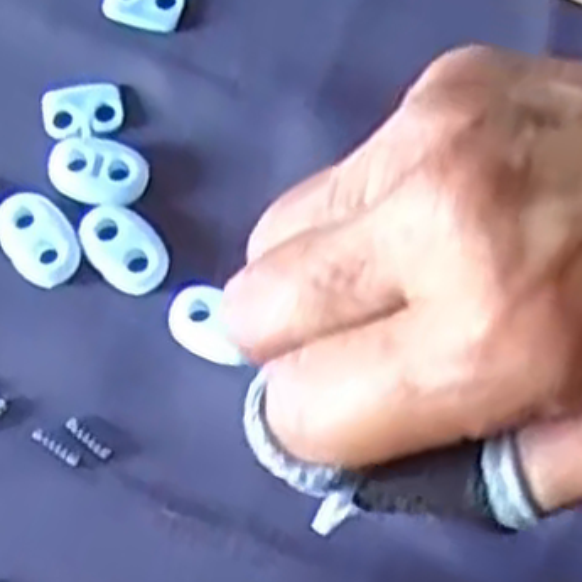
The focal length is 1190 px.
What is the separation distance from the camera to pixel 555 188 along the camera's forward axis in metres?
0.190

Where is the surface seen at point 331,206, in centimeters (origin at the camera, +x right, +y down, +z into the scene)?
(0.7, -1.5, 21.8)

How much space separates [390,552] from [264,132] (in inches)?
3.97

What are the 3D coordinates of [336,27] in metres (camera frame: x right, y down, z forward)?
(0.011, -0.063, 0.288)

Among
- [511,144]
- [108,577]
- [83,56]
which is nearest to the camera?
[511,144]

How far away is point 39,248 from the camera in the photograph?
26.7 centimetres

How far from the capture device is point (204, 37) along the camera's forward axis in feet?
0.947

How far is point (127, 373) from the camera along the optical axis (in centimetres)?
26.2

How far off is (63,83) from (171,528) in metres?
0.108

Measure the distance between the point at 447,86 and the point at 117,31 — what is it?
0.341 feet

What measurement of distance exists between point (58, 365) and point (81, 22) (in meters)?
0.085

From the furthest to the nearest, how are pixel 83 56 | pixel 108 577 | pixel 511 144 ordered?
pixel 83 56 > pixel 108 577 > pixel 511 144

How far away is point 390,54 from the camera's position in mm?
290

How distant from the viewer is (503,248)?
18.3 cm

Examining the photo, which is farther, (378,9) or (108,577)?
(378,9)

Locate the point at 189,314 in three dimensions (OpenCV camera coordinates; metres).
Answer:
(-0.023, 0.005, 0.264)

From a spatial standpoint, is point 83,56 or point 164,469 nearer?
point 164,469

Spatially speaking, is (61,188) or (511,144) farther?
(61,188)

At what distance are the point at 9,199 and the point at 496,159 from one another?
0.123m

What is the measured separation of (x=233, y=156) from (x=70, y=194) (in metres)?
0.039

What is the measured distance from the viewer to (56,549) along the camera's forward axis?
25.1 centimetres

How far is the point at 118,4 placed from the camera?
0.289 metres

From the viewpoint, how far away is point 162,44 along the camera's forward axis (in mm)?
287
